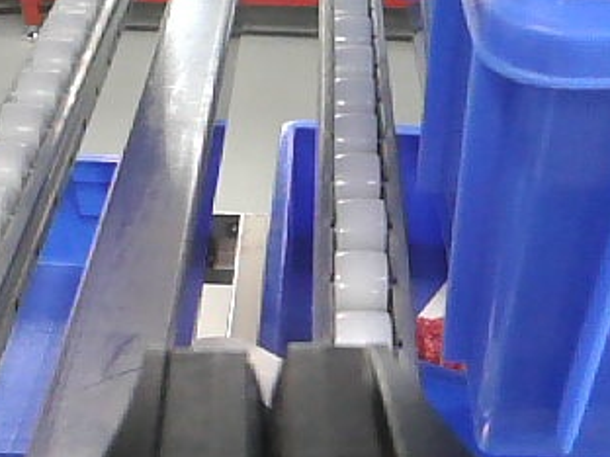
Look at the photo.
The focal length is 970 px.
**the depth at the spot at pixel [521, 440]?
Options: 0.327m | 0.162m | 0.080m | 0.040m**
0.327m

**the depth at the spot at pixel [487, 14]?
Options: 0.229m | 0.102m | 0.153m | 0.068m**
0.229m

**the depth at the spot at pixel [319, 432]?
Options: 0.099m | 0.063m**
0.099m

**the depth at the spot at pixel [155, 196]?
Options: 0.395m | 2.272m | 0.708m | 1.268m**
0.395m

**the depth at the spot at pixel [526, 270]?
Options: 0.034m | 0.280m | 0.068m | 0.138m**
0.280m

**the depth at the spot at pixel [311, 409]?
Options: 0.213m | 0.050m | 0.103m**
0.103m

